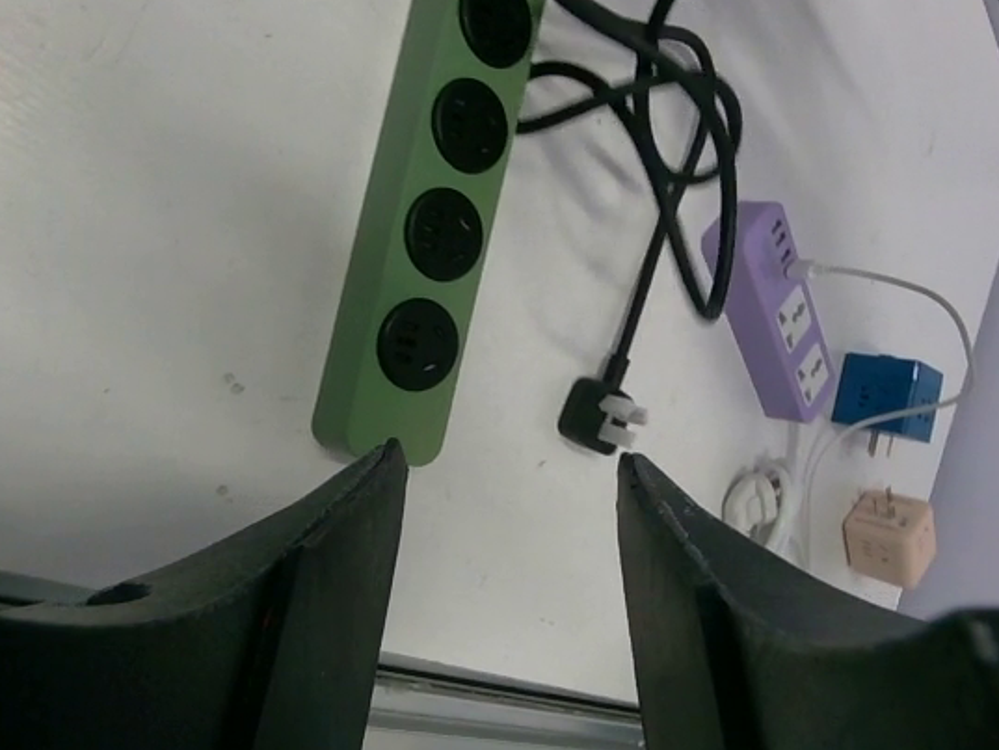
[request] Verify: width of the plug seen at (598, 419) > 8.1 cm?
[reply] no
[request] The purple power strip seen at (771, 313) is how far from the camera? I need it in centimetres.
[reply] 45.4
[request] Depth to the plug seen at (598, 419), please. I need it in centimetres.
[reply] 39.1
